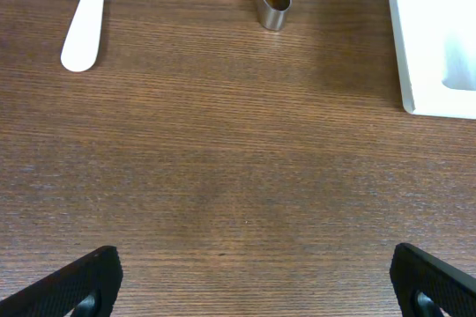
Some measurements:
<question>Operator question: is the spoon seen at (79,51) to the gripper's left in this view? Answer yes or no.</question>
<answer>yes</answer>
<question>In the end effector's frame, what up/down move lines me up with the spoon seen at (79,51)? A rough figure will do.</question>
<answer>0.05 m up</answer>
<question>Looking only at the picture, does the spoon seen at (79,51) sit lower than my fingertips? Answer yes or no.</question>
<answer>no</answer>
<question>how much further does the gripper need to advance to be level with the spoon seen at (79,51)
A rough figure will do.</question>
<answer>around 0.13 m</answer>
